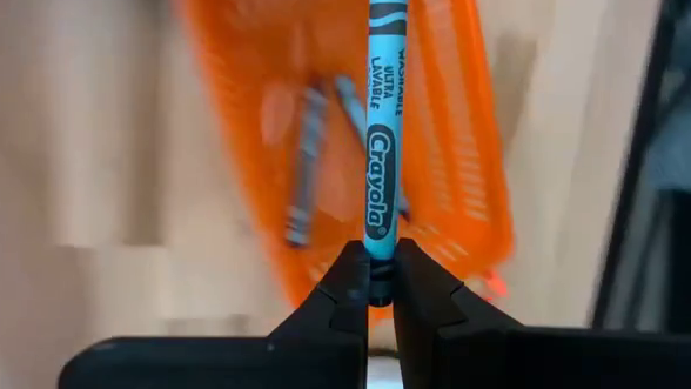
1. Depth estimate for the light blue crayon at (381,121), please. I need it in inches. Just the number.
3
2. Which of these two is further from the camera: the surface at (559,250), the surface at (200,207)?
surface at (559,250)
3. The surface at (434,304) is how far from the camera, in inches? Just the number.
3
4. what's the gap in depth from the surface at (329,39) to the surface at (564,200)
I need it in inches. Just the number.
3
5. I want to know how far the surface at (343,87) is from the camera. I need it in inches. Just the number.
8
